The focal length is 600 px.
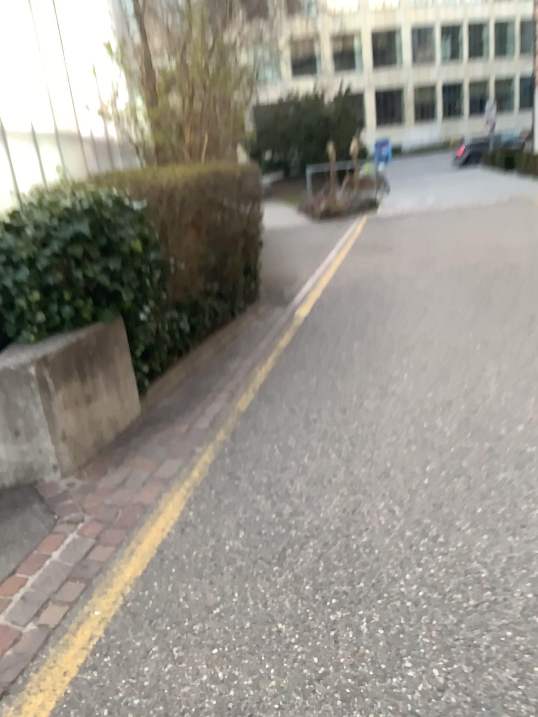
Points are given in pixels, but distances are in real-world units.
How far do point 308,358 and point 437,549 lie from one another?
7.68ft

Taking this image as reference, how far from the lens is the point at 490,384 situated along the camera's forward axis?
137 inches

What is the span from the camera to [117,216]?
3.53 meters

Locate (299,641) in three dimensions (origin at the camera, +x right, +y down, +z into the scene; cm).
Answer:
(10, 89, 185)

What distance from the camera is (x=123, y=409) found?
3.60 metres

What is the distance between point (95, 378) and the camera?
3.36 meters

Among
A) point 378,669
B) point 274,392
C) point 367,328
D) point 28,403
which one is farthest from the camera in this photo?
point 367,328

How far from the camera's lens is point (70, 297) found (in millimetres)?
3291

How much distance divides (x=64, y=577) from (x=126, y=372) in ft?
4.91

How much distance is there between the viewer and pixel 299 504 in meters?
2.60

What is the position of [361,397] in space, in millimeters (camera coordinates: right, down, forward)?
(558, 280, 3586)

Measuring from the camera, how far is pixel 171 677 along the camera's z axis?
1.79m

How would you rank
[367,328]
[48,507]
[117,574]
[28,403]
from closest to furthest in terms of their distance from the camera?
[117,574] < [48,507] < [28,403] < [367,328]

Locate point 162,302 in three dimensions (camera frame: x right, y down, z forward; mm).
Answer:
(-718, -329, 4113)

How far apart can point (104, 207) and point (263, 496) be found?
6.23 feet

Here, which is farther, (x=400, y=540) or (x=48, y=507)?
(x=48, y=507)

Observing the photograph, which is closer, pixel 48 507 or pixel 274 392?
pixel 48 507

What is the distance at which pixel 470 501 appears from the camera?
2.42m

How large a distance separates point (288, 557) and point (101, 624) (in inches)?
27.4

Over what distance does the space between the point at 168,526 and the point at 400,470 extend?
1059 millimetres

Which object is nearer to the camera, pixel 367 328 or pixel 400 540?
pixel 400 540

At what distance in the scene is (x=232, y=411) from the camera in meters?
3.69

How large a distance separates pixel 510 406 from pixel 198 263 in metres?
2.60
